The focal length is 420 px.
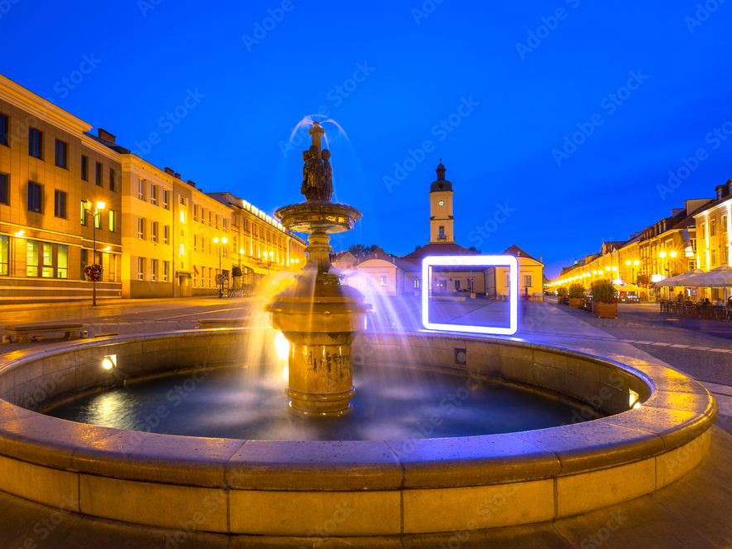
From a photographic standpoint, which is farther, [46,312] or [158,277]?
[158,277]

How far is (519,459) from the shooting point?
2.42 metres

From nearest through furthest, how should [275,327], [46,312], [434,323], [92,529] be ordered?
[92,529], [275,327], [434,323], [46,312]

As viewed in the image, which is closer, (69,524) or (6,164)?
(69,524)

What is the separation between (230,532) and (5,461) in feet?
5.53

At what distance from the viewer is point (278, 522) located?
7.93ft

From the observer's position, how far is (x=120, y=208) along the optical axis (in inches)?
1480

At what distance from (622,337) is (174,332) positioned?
45.3 ft

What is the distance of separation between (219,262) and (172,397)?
49933mm

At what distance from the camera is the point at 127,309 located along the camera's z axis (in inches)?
956

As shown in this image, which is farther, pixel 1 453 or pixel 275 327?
pixel 275 327

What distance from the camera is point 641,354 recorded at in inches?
377

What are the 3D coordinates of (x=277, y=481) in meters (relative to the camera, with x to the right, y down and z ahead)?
(-0.50, 1.17, 2.35)

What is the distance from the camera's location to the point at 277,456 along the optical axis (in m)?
2.47

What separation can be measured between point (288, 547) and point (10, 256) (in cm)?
3284

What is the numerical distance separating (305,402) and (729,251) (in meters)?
46.5

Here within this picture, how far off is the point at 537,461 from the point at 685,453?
1.45 meters

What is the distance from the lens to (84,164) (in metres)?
33.6

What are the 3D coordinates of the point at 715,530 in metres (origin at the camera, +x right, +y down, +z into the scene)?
(2.11, 1.55, 2.47)

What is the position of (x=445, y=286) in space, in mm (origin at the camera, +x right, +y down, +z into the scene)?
(13633, 2105, 70437)

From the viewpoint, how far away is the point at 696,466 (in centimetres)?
319

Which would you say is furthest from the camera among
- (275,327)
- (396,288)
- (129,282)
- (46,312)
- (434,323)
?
(396,288)

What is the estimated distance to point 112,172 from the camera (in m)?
36.8
